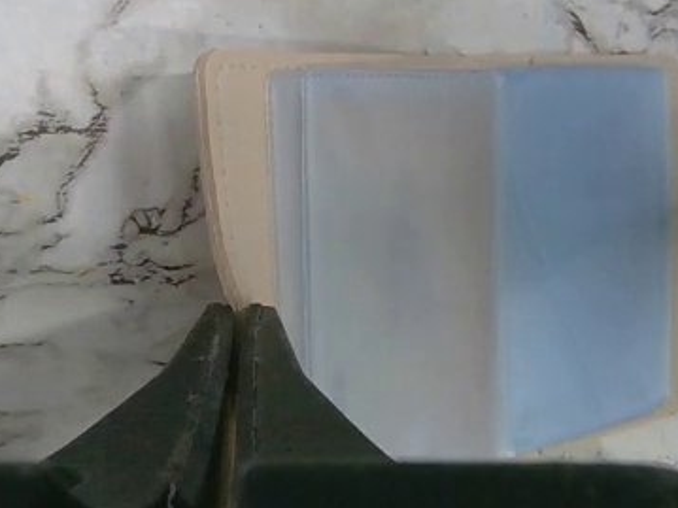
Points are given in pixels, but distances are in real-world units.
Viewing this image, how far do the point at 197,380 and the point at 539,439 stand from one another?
0.137 m

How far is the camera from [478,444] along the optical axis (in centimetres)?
20.6

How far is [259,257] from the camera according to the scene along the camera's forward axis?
16.3cm

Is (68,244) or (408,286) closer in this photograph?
(68,244)

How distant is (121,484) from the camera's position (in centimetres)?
7.2

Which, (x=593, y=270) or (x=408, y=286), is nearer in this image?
(x=408, y=286)

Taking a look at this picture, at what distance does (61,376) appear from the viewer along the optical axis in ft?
0.510

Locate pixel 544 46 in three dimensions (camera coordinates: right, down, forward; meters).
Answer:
(0.053, -0.054, 0.213)

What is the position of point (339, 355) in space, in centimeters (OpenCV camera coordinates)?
(0.0, 2.2, 17.9)

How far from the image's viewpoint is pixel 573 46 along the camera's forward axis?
0.716 feet

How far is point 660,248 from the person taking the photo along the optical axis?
9.21 inches

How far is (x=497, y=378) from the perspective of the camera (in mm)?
205

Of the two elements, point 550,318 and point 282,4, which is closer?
point 282,4

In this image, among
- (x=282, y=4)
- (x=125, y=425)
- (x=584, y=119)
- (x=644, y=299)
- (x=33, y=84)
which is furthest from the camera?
(x=644, y=299)

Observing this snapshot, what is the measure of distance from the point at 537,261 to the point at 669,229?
2.07 inches

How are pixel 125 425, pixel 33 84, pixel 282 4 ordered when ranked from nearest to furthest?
pixel 125 425
pixel 33 84
pixel 282 4

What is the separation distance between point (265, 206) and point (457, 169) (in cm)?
5.1

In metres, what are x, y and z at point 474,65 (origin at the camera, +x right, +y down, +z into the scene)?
(0.032, -0.044, 0.193)

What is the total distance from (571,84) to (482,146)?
3.4 cm

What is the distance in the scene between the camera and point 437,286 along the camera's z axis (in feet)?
0.628

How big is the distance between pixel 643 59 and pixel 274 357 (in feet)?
0.528

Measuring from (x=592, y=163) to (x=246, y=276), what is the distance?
0.104 m

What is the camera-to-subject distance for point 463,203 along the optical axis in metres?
0.193
